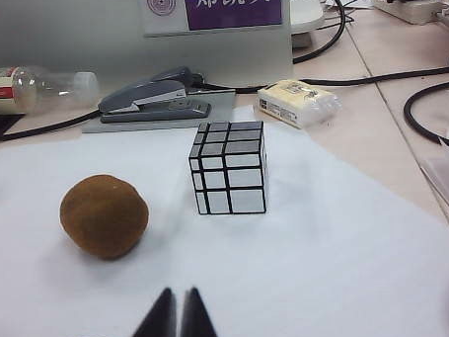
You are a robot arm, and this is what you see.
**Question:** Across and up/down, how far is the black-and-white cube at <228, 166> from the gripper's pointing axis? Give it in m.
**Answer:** Move the gripper 0.010 m to the right and 0.135 m down.

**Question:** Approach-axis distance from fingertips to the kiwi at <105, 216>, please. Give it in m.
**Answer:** About 0.179 m along the axis.

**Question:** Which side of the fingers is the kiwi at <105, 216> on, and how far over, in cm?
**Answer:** Roughly 8.0 cm to the left.

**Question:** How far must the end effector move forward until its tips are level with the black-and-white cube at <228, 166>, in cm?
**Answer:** About 22.0 cm along the axis.

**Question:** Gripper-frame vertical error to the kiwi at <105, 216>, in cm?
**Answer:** In the gripper frame, the vertical correction needed to align with the kiwi at <105, 216> is 15.0 cm down.

